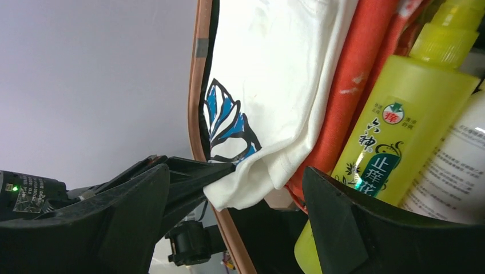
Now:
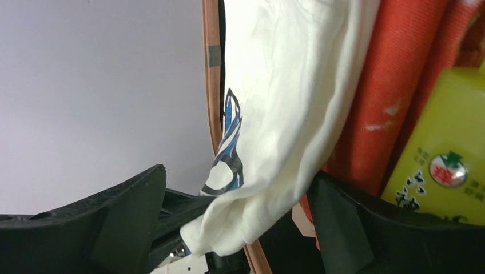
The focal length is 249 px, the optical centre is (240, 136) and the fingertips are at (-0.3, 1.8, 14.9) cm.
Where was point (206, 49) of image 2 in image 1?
[195, 40]
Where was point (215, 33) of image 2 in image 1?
[206, 28]
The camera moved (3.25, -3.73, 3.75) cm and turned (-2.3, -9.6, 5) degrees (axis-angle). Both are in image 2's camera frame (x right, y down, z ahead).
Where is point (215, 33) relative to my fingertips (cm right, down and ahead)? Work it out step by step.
In image 1: (206, 28)
Lens distortion: small
With the camera's turn undone = (206, 28) rotated by (2.3, 9.6, -5) degrees = (238, 19)
Shift in x = 238 − 215 = 23 px
Pixels from centre = 238 − 240 = -2 px
Depth = (focal length × move right − pixels from centre × move ahead) ÷ shift = (249 × 3.25 − (-2) × 3.75) ÷ 23 = (809.25 − (-7.5)) ÷ 23 = 816.75 ÷ 23 = 35.5 cm
Right of the camera = (x − centre x) × depth ÷ focal length = (215 − 240) × 35.5 ÷ 249 = -3.6 cm
Down from the camera = (y − centre y) × depth ÷ focal length = (33 − 136) × 35.5 ÷ 249 = -14.7 cm
Offset = (right, down, depth) − fingertips = (-3.6, -14.7, 35.5) − (-0.3, 1.8, 14.9) = (-3.3, -16.5, 20.6) cm
Would closing now pinch that exact spot? no
